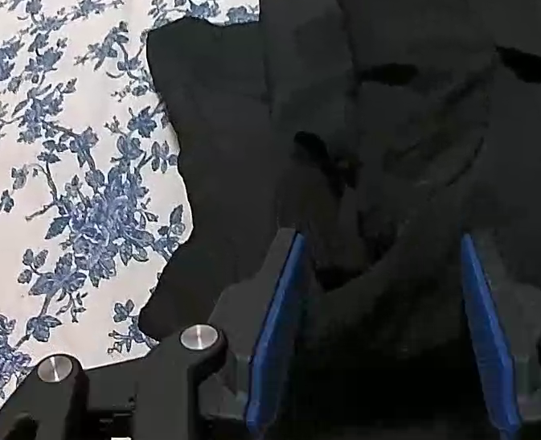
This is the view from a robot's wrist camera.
Please estimate how far the blue-flowered bedspread @ column 59, row 163 lies from pixel column 151, row 211. Measure in inches. Number only. -> 2.9
Pixel column 151, row 211 or pixel column 273, row 319: which one is nearer the camera? -> pixel column 273, row 319
What distance is the blue-flowered bedspread @ column 59, row 163 from the camera at? Measure in inches. Number only. -> 10.7
Estimate depth: pixel column 184, row 71. Measure in inches. Number only. -> 11.4
Depth estimate for pixel column 234, row 378, please. Measure in inches. Number only. -> 3.0
When you look at this picture and think about how far things are from the camera, which would you say is nearer, pixel column 48, row 22 or pixel column 219, row 147? -> pixel column 219, row 147
Judge whether pixel column 1, row 20 lies more than 9 inches away from the camera. -> Yes.
